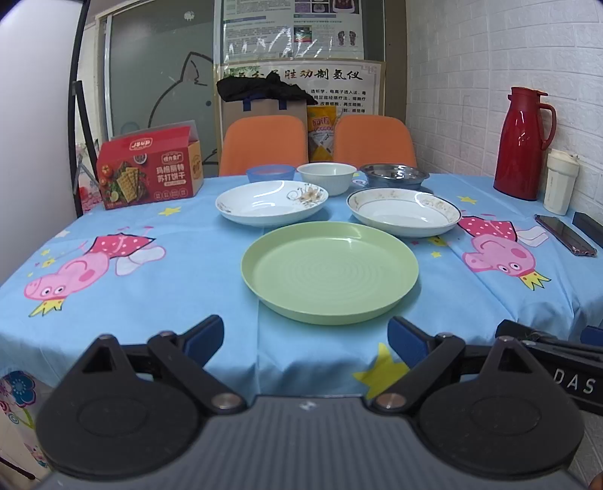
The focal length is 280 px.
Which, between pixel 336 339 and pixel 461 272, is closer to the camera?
pixel 336 339

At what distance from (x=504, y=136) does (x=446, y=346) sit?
73.3 cm

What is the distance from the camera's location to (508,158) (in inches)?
21.93

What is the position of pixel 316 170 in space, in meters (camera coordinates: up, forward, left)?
(0.167, 0.566, -0.010)

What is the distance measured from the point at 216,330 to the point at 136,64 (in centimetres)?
189.4

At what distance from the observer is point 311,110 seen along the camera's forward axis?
4.462 ft

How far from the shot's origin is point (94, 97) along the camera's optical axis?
1231 mm

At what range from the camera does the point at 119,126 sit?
1.360 m

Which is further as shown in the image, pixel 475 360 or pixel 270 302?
pixel 270 302

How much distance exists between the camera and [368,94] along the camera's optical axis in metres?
1.390

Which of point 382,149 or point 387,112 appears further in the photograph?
point 387,112

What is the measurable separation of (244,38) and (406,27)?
91.7cm

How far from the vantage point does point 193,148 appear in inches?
21.26

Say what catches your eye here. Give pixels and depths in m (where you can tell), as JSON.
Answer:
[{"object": "steel bowl", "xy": [394, 175]}, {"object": "green plate", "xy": [330, 271], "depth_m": 0.292}, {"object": "blue bowl", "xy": [270, 174]}, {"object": "white bowl", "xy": [327, 177], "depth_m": 0.483}, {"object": "gold-rimmed white plate", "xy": [403, 211], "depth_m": 0.440}, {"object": "red cracker box", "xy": [149, 172], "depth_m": 0.494}]

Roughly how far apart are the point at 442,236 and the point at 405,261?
116 millimetres

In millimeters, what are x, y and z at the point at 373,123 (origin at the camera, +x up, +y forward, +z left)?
(538, 1086, -262)

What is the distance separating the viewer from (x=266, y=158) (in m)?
1.049

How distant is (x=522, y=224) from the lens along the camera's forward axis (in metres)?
0.411
